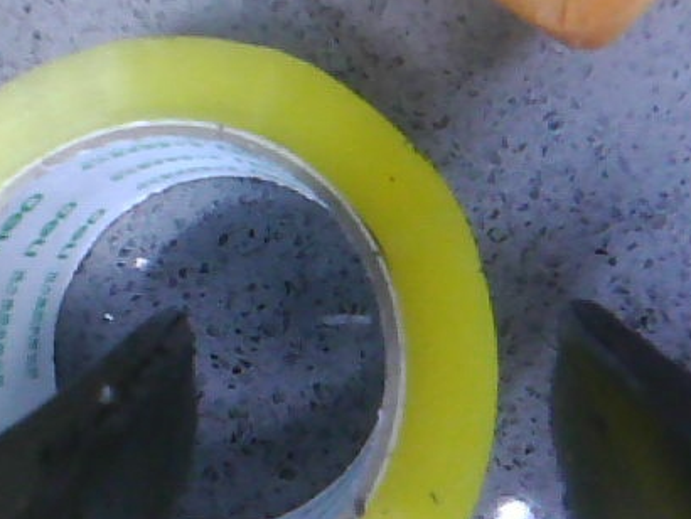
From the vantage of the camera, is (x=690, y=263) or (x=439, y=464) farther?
(x=690, y=263)

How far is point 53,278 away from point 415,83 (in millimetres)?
90

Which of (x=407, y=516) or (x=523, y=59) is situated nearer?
(x=407, y=516)

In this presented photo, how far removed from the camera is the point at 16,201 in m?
0.149

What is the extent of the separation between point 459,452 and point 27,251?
0.091m

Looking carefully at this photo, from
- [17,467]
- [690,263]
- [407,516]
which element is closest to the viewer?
[17,467]

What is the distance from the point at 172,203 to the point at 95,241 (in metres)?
0.019

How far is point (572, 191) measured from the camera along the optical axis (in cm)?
18.1

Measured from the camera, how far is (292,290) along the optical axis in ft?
0.607

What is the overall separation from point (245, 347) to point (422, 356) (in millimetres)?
60

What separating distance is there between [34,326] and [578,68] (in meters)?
0.130

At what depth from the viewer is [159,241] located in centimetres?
18.8

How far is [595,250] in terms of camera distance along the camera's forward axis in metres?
0.180

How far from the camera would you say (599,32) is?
120 mm

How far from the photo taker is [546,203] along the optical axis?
0.594ft

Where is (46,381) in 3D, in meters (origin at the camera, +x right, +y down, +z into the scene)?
(-0.030, 0.012, 0.087)

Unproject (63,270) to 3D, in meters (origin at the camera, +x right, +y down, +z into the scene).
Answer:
(-0.061, 0.002, 0.185)

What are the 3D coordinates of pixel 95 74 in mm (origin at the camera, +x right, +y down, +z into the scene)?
(-43, -32, 142)

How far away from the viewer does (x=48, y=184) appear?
0.499 feet

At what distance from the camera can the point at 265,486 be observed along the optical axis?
0.184 meters

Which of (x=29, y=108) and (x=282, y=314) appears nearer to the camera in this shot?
(x=29, y=108)

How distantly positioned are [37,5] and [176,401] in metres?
0.119

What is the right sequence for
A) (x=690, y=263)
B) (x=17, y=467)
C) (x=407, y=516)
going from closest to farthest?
(x=17, y=467), (x=407, y=516), (x=690, y=263)
